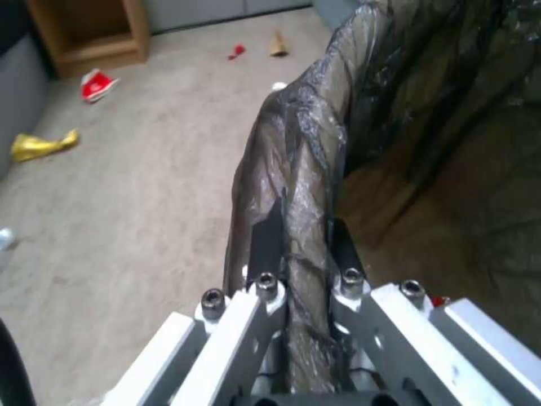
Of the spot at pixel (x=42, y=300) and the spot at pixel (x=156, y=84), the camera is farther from the spot at pixel (x=156, y=84).
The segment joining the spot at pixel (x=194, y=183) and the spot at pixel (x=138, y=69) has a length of 789mm.
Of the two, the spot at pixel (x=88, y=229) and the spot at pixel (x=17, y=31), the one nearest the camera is the spot at pixel (x=88, y=229).
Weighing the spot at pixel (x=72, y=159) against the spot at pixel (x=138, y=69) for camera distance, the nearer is the spot at pixel (x=72, y=159).
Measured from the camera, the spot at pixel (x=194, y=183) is 802mm away.
